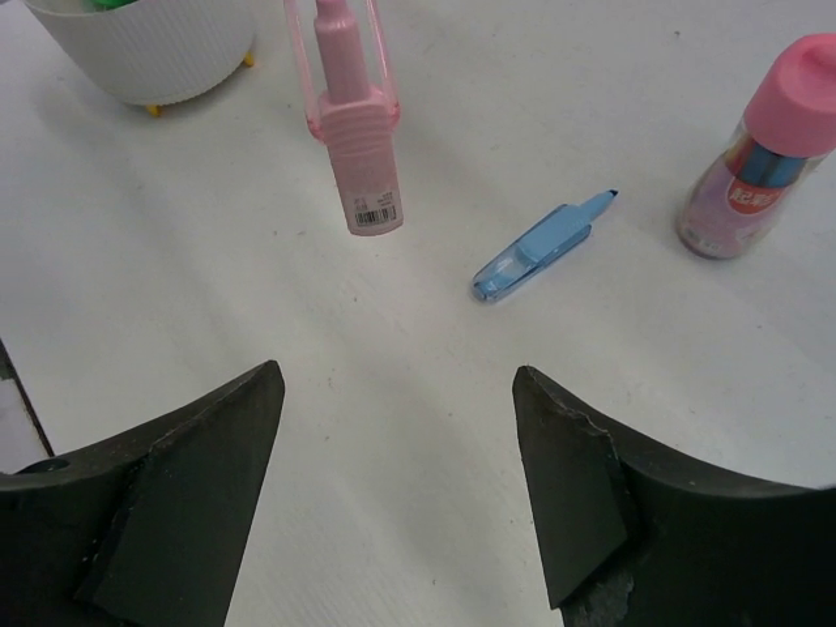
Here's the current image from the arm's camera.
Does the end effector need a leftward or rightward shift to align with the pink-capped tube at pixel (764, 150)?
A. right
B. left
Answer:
A
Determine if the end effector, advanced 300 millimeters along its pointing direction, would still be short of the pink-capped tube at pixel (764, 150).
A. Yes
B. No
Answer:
B
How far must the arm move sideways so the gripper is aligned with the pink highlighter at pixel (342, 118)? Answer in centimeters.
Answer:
1.5 centimeters to the left
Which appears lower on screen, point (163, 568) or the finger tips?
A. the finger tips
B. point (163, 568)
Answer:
B
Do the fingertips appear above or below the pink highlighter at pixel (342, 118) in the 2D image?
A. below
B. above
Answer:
A
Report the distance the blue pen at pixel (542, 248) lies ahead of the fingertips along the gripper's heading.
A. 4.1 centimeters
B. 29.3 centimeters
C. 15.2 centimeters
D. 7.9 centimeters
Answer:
C
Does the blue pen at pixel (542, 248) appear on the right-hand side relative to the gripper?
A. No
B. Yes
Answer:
B
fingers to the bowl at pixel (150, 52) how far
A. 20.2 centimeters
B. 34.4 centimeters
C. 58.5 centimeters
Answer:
B
